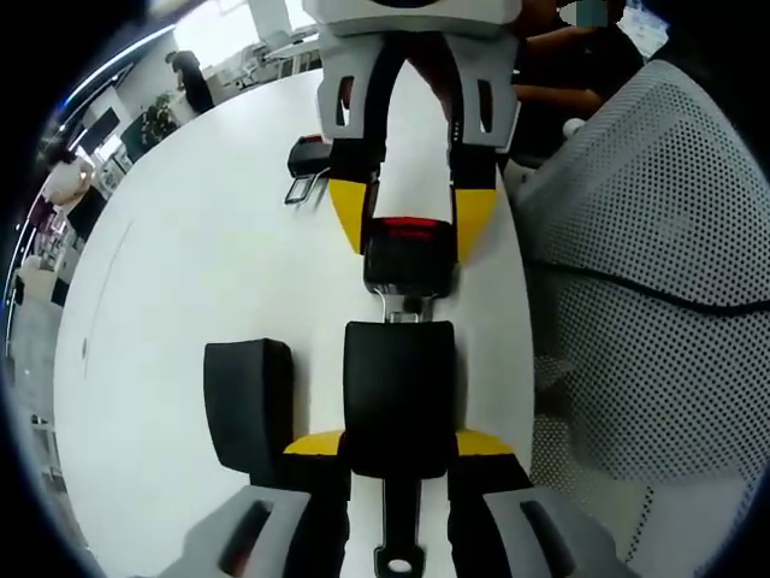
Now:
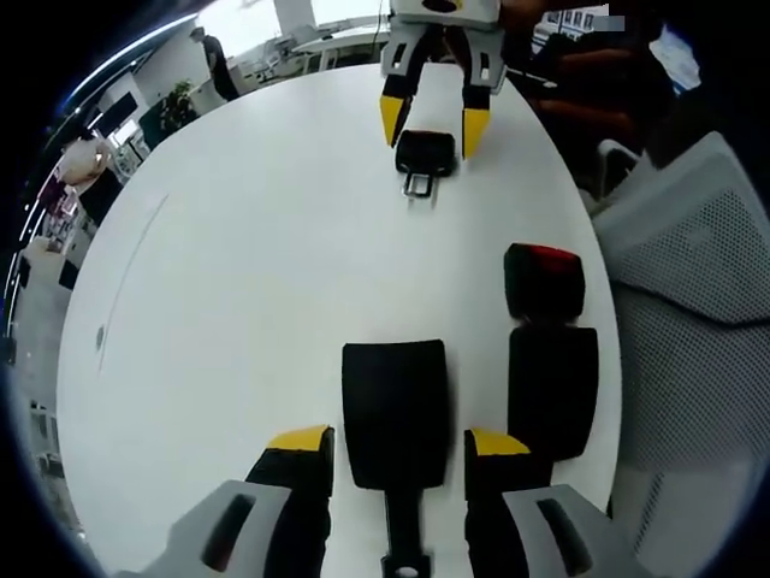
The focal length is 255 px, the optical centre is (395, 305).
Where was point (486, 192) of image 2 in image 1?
hidden
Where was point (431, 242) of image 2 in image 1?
[305, 243]
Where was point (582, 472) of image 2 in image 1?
hidden
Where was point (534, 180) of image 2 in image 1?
[440, 161]
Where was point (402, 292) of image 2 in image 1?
[272, 293]
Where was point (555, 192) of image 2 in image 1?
hidden
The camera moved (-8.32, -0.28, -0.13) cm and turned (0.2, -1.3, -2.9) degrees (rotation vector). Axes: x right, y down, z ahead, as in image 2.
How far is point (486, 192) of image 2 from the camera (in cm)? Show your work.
In image 1: hidden, so can't triangulate
Depth ≈ 19.1 cm
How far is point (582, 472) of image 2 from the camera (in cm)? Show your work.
In image 1: hidden, so can't triangulate
Depth ≈ 10.6 cm
